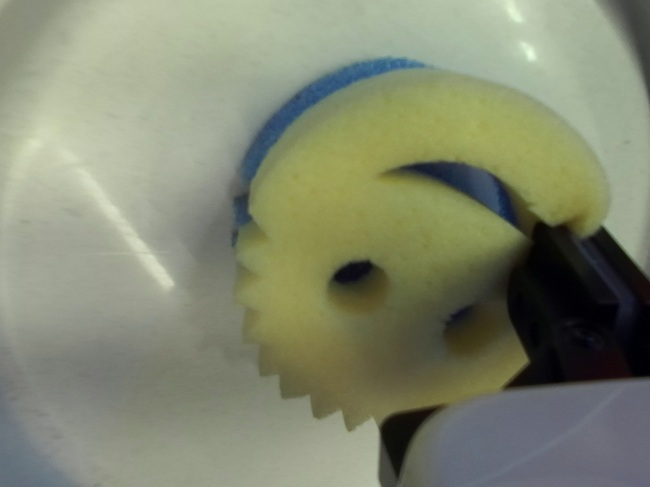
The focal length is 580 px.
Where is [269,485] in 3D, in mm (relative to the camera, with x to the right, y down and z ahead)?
(-21, 90, 209)

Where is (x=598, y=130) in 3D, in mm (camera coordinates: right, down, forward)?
(91, -37, 191)

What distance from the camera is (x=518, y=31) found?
17.1 centimetres

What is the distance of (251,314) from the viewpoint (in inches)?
5.95

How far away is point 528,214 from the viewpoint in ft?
0.47

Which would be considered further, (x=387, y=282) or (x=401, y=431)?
(x=387, y=282)

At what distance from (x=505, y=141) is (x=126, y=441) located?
0.15 m

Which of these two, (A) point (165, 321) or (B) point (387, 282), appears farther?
(A) point (165, 321)

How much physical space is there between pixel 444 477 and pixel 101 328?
0.13 metres

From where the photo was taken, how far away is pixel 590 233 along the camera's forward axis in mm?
141

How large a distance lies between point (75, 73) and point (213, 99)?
3.4cm

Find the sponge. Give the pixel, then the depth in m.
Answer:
(423, 224), 0.139 m

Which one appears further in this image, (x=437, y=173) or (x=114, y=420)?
(x=114, y=420)

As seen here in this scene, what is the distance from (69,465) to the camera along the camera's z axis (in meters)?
0.18

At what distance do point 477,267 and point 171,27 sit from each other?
0.10m

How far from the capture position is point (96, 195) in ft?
0.51

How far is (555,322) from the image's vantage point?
4.55 inches

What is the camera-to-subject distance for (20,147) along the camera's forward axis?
5.78 inches
